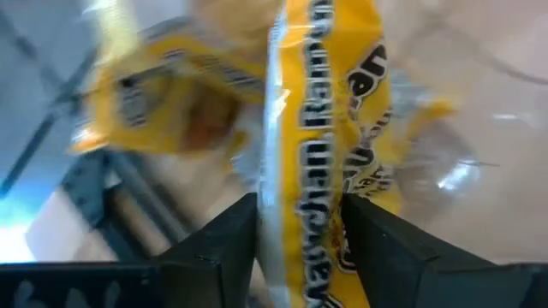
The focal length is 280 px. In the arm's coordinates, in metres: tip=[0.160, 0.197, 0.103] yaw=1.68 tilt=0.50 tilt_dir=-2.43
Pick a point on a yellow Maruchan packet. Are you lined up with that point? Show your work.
Yellow Maruchan packet: at (322, 110)
Spot straight below the gripper: (302, 204)
Gap right in the picture ≈ 0.013 m
Gap up in the picture ≈ 0.032 m
Picture right, in the arm's axes = (cos(yaw), sin(yaw)) = (cos(1.68), sin(1.68)) = (-0.109, 0.994)
Picture up, in the arm's axes = (-sin(yaw), cos(yaw)) = (-0.994, -0.109)
Move = gap right · picture right + gap up · picture up = 0.013 · (-0.109, 0.994) + 0.032 · (-0.994, -0.109) = (-0.033, 0.009) m
Goal = tip + move = (0.160, 0.197) + (-0.033, 0.009) = (0.127, 0.206) m
Length of the move = √((-0.033)² + 0.009²) = 0.034 m
Lined up (within 0.02 m)? 0.034 ≥ 0.02, so no
